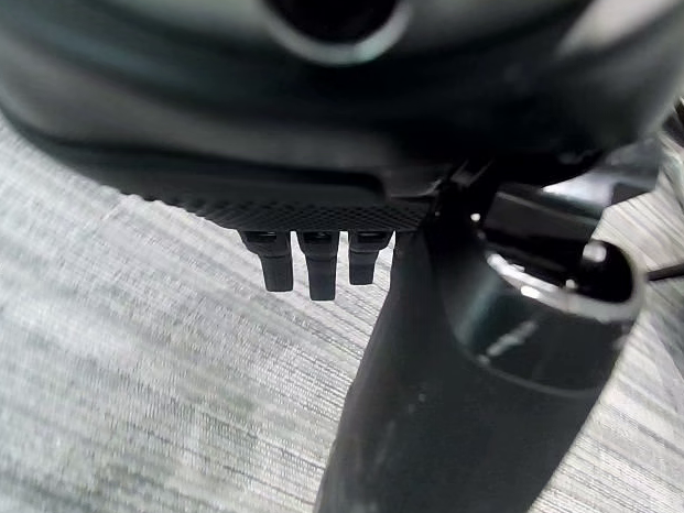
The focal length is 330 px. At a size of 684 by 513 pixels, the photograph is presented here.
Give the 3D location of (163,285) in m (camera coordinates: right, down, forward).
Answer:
(-0.142, 0.024, 0.270)

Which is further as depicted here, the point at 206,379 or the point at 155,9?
the point at 206,379

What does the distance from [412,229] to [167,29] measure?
66 mm

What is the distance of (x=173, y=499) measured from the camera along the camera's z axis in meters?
0.21

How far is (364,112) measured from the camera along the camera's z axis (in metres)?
0.05

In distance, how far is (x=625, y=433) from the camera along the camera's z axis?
481mm

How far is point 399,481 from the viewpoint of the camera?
0.216 ft

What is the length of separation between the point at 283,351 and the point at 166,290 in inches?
4.19

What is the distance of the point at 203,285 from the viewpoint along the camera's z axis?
0.933 ft

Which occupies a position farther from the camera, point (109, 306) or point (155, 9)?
point (109, 306)

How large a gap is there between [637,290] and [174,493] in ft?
0.89

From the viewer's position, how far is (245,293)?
0.977ft

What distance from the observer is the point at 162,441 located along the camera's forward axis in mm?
225

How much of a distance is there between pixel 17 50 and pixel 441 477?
0.09 m

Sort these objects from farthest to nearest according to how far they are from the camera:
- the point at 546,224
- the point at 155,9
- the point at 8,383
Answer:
the point at 8,383 → the point at 546,224 → the point at 155,9

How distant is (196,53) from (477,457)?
7.8 cm

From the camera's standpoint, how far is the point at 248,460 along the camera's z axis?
24.2cm

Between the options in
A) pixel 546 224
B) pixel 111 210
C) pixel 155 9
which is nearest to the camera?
pixel 155 9

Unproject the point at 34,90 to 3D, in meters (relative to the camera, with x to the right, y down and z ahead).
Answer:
(-0.044, -0.024, 0.049)

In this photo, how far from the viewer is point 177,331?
0.26m

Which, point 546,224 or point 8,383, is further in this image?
point 8,383

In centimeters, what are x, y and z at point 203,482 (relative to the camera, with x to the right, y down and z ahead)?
(-9.4, 15.3, 22.4)
